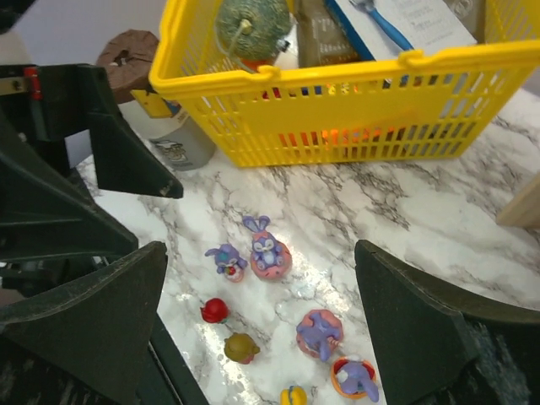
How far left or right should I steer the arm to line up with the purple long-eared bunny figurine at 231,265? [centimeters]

5.4 to the left

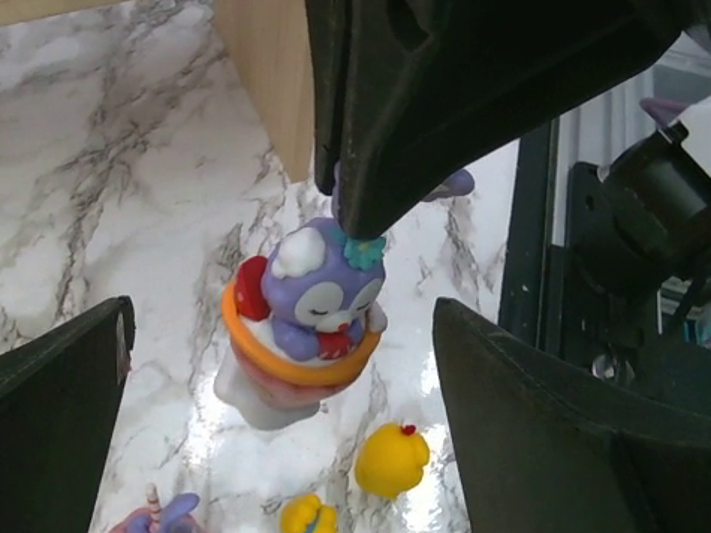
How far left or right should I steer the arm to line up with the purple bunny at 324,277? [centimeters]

1.1 to the right

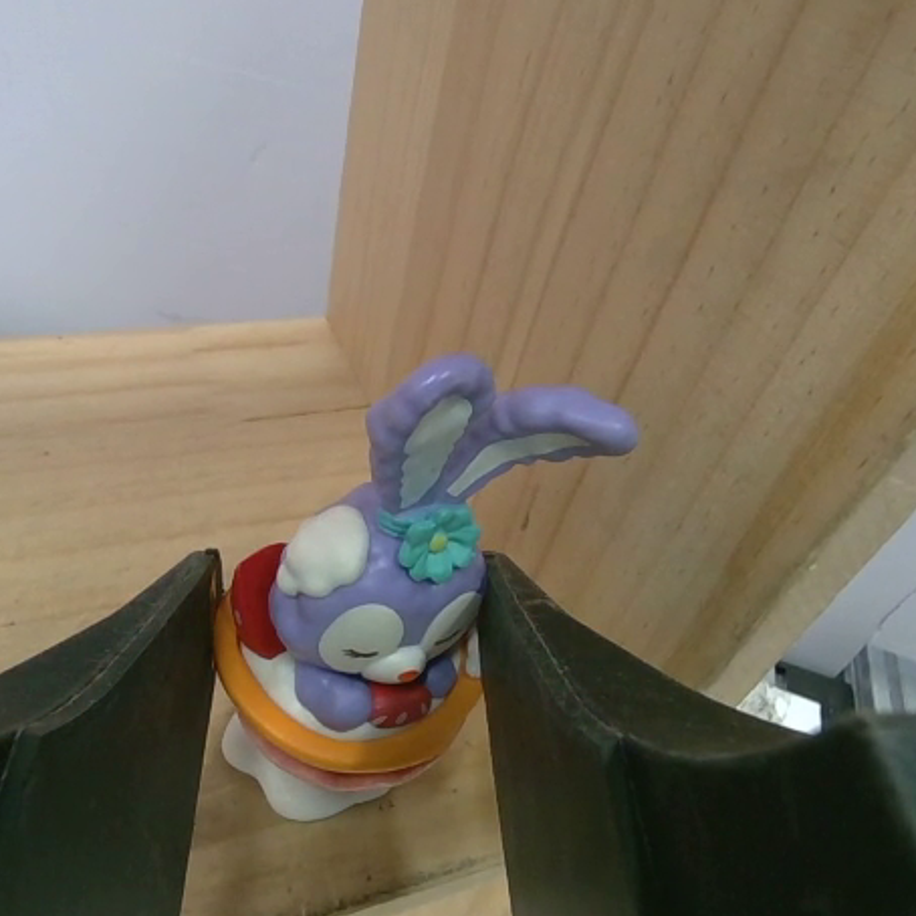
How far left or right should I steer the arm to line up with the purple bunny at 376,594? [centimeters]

0.5 to the right

